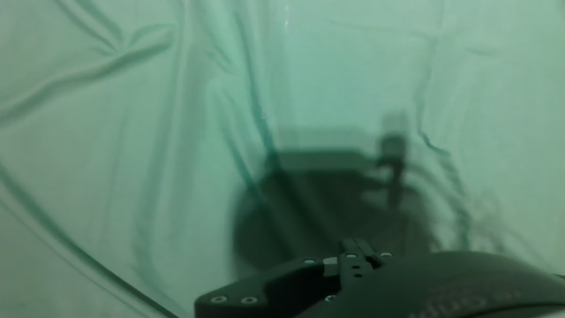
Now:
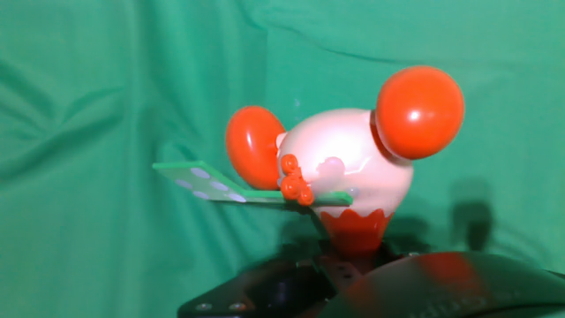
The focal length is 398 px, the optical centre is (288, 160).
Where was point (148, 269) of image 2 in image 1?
[180, 148]
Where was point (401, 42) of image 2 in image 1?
[357, 14]
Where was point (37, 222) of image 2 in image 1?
[107, 111]
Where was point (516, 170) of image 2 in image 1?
[419, 106]
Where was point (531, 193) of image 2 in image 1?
[426, 122]
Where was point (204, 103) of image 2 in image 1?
[223, 42]
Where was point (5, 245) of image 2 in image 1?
[85, 124]
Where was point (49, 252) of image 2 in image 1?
[115, 131]
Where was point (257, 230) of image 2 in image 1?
[251, 129]
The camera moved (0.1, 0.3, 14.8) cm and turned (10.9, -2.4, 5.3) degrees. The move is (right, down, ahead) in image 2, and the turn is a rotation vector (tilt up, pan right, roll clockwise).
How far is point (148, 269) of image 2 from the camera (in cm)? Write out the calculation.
Match in image 1: (180, 148)
Lens distortion: small
With the camera's turn undone = (180, 148) rotated by (-10.9, 2.4, -5.3) degrees = (199, 233)
Disparity in x = 199 - 148 = 51 px
Pixels from centre = 199 - 288 = -89 px
Depth = (focal length * move right - pixels from centre * move ahead) / disparity = (398 * 0.1 - (-89) * 14.8) / 51 = (39.8 - (-1317.2)) / 51 = 1357 / 51 = 26.6 cm
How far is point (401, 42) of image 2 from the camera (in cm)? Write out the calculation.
Match in image 1: (357, 14)
Lens distortion: small
With the camera's turn undone = (357, 14) rotated by (-10.9, 2.4, -5.3) degrees = (361, 88)
Disparity in y = 88 - 42 = 46 px
Pixels from centre = 88 - 160 = -72 px
Depth = (focal length * move down - pixels from centre * move ahead) / disparity = (398 * 0.3 - (-72) * 14.8) / 46 = (119.4 - (-1065.6)) / 46 = 1185 / 46 = 25.8 cm
